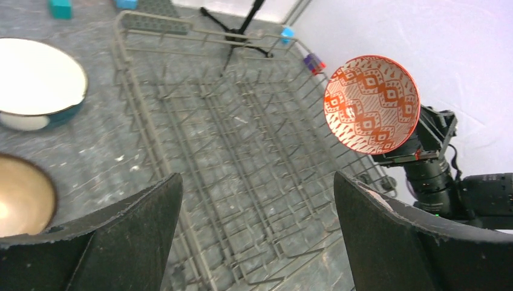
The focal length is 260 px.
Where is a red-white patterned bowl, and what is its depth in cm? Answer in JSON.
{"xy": [371, 94], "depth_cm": 32.7}
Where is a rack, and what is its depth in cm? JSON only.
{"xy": [230, 127], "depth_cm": 51.0}
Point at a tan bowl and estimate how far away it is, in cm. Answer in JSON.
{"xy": [27, 188], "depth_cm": 26.9}
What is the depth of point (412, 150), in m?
0.35
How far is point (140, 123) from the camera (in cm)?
39.9
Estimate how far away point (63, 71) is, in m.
0.33
